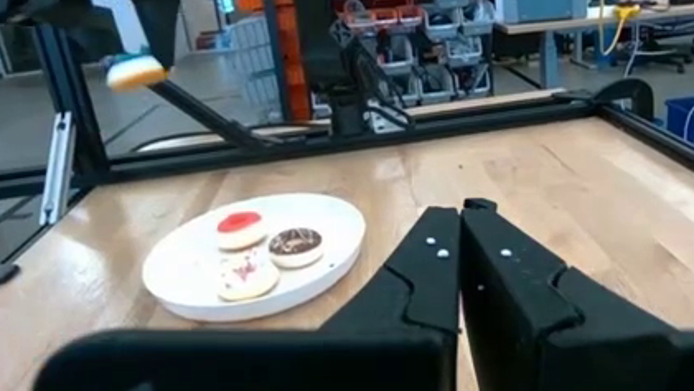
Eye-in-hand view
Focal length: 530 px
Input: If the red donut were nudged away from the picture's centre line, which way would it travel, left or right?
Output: left
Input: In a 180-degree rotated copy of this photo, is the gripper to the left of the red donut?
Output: yes
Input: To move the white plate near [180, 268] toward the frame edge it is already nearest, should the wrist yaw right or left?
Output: right
